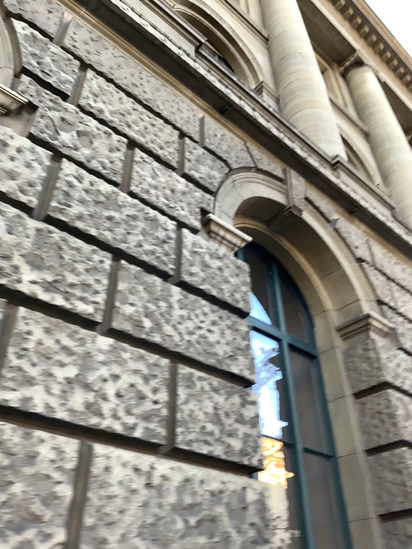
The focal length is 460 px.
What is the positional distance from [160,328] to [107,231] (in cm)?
63

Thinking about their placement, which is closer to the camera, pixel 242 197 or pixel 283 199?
pixel 242 197

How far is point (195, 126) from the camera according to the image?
403 centimetres

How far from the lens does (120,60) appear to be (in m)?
3.68

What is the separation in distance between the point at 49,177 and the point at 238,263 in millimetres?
1506

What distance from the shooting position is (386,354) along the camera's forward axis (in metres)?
4.20

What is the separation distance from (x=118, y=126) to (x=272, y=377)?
2540 mm

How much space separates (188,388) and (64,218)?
1.13 m

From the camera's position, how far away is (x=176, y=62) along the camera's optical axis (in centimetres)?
414

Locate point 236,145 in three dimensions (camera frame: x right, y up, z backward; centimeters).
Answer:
(30, 118, -441)

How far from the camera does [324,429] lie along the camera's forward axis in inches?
177

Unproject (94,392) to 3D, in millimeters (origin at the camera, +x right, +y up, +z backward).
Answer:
(-501, -559, -2080)

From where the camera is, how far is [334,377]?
14.4 ft

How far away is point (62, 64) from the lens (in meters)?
3.11

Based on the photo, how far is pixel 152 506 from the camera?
1998mm

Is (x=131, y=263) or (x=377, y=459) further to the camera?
(x=377, y=459)

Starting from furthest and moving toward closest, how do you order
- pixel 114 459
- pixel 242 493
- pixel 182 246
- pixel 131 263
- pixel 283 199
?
pixel 283 199
pixel 182 246
pixel 131 263
pixel 242 493
pixel 114 459

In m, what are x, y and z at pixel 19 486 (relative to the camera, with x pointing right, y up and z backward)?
(-0.68, -0.80, -1.69)

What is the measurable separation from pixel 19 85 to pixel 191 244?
1.42 m

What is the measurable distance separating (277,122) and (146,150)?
2.19m

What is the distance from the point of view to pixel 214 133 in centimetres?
424

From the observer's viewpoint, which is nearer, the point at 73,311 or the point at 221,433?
the point at 73,311

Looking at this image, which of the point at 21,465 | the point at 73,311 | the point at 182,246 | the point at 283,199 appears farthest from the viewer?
the point at 283,199
